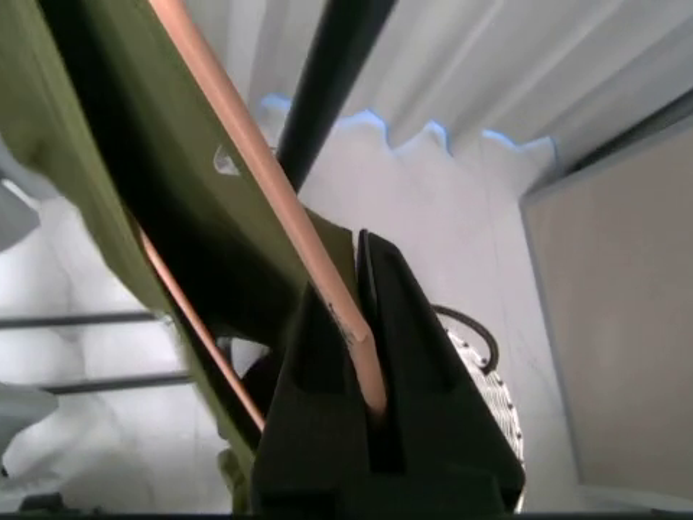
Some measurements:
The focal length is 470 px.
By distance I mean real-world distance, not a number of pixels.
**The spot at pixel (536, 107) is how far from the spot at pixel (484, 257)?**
423 millimetres

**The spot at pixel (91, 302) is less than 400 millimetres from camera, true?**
no

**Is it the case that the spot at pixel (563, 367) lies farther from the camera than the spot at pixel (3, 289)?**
yes

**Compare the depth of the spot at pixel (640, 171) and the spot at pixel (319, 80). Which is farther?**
the spot at pixel (640, 171)

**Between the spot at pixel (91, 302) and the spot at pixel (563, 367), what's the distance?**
1202 millimetres

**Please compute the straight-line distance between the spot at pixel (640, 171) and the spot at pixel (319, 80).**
1176 millimetres

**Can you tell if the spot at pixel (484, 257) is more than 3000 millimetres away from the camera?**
no

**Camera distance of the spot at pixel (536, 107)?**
1268 millimetres

